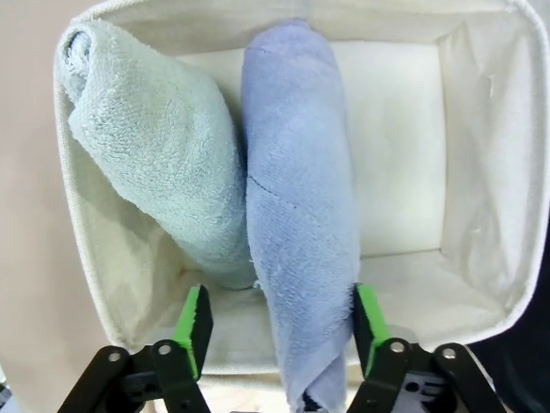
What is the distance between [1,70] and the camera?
27.5 cm

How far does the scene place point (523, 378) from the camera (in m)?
0.282

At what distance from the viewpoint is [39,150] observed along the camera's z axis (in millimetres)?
298

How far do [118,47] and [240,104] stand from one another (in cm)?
18.0

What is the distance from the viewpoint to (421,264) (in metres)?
0.290

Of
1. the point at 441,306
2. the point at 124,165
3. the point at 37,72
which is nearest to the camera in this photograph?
the point at 124,165

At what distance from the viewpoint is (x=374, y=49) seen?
0.872ft

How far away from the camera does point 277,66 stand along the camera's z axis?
18.9 cm

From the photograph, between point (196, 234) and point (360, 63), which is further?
point (360, 63)

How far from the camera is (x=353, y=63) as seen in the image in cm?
27.1

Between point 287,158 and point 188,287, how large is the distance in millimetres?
175

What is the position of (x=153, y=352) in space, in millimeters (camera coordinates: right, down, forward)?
(-38, 46, 96)

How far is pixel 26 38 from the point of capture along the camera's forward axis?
267 millimetres

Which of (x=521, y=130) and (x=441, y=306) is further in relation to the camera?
(x=441, y=306)

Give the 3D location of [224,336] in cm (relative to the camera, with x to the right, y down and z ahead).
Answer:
(-3.5, 9.0, 22.3)

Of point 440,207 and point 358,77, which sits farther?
point 440,207

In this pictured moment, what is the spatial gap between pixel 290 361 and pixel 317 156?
0.320ft

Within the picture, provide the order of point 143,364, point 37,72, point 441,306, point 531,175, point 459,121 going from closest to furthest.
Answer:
point 143,364 → point 531,175 → point 441,306 → point 459,121 → point 37,72

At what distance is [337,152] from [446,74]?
17.2 centimetres

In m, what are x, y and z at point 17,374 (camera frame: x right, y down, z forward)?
(-0.413, 0.269, 0.385)

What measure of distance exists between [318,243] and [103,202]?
13.2 cm

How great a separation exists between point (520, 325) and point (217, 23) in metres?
0.421

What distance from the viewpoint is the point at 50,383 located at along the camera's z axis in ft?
1.253
